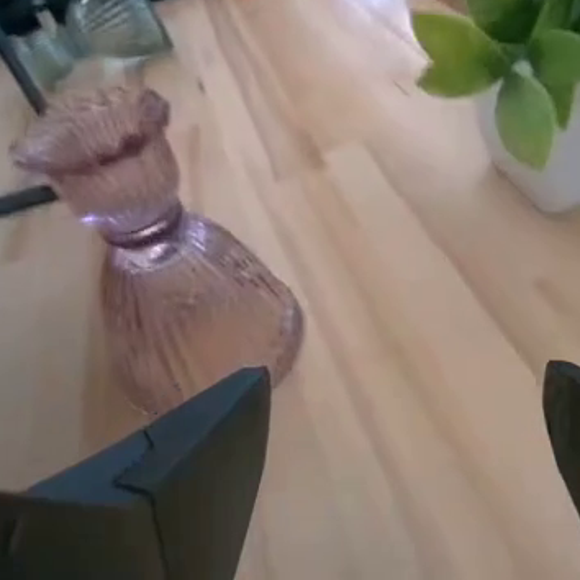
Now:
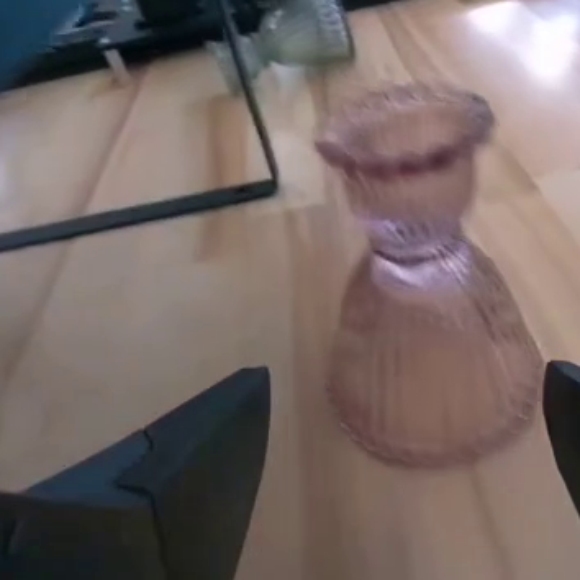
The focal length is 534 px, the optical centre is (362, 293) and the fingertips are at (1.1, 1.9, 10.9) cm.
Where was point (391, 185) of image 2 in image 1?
[98, 178]
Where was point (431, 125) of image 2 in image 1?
[122, 118]
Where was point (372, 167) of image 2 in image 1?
[77, 166]
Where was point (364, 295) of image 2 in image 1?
[115, 280]
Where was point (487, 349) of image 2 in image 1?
[236, 303]
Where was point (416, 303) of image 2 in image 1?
[160, 278]
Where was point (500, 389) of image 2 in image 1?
[254, 335]
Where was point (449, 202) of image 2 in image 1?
[158, 182]
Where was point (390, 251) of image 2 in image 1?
[116, 238]
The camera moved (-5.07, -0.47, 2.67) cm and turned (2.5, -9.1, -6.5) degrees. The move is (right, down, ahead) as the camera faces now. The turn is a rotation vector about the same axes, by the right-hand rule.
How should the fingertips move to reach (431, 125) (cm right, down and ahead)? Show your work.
Match in image 1: (122, 118)
Lens distortion: small
Without the rotation = (122, 118) rotated by (-2.5, 9.1, 6.5) degrees = (238, 132)
Parallax in x = 238 − 431 = -193 px
Pixels from centre = 238 − 362 = -124 px
Depth = (focal length × move right − pixels from centre × move ahead) ÷ parallax = (534 × (-5.07) − (-124) × 2.67) ÷ (-193) = (-2707.38 − (-331.08)) ÷ (-193) = -2376.3 ÷ (-193) = 12.3 cm
Right of the camera = (x − centre x) × depth ÷ focal length = (431 − 362) × 12.3 ÷ 534 = 1.6 cm
Down from the camera = (y − centre y) × depth ÷ focal length = (125 − 293) × 12.3 ÷ 534 = -3.9 cm
Offset = (right, down, depth) − fingertips = (1.6, -3.9, 12.3) − (1.1, 1.9, 10.9) = (0.5, -5.8, 1.4) cm
Between the fingers? no
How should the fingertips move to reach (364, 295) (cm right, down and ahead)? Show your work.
Match in image 1: (115, 280)
Lens distortion: small
Without the rotation = (115, 280) rotated by (-2.5, 9.1, 6.5) degrees = (213, 282)
Parallax in x = 213 − 364 = -151 px
Pixels from centre = 213 − 362 = -149 px
Depth = (focal length × move right − pixels from centre × move ahead) ÷ parallax = (534 × (-5.07) − (-149) × 2.67) ÷ (-151) = (-2707.38 − (-397.83)) ÷ (-151) = -2309.55 ÷ (-151) = 15.3 cm
Right of the camera = (x − centre x) × depth ÷ focal length = (364 − 362) × 15.3 ÷ 534 = 0.1 cm
Down from the camera = (y − centre y) × depth ÷ focal length = (295 − 293) × 15.3 ÷ 534 = 0.1 cm
Offset = (right, down, depth) − fingertips = (0.1, 0.1, 15.3) − (1.1, 1.9, 10.9) = (-1.0, -1.8, 4.4) cm
Between the fingers? no
